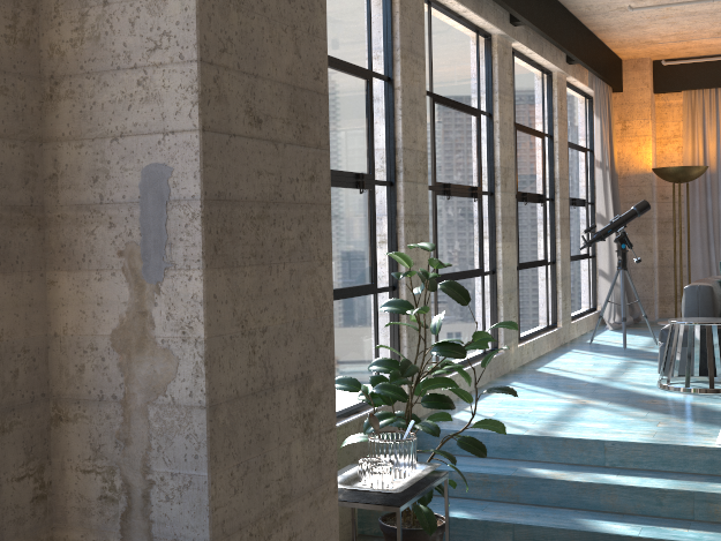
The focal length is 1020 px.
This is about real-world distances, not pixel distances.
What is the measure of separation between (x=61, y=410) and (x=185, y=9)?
1283 millimetres

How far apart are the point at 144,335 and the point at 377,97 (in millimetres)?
3280

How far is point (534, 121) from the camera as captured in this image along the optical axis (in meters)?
9.65

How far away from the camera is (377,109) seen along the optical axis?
5.96m

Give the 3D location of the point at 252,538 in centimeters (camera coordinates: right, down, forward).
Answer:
(-34, 83, 317)

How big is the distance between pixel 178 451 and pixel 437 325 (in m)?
2.19

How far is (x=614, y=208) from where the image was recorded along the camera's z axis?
40.1 ft

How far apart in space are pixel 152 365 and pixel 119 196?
0.51m

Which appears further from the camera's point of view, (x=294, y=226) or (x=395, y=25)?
(x=395, y=25)

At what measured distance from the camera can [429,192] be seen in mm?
6820

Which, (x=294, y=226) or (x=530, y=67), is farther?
(x=530, y=67)

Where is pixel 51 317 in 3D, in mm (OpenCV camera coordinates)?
(-966, 149, 3138)

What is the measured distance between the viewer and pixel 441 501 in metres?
5.55

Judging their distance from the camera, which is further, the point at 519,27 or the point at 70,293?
the point at 519,27

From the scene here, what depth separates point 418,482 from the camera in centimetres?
425

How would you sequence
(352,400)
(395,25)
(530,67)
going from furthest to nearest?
(530,67) > (395,25) > (352,400)

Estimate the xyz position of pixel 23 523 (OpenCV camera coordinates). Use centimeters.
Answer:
(-102, 76, 303)

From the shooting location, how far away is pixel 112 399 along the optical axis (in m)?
3.06

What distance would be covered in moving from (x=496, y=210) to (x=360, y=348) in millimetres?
2919

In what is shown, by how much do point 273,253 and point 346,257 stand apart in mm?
2206

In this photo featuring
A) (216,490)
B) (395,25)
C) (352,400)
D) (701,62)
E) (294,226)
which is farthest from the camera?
(701,62)

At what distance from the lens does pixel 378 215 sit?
5.97m

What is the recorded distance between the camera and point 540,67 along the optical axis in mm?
9781
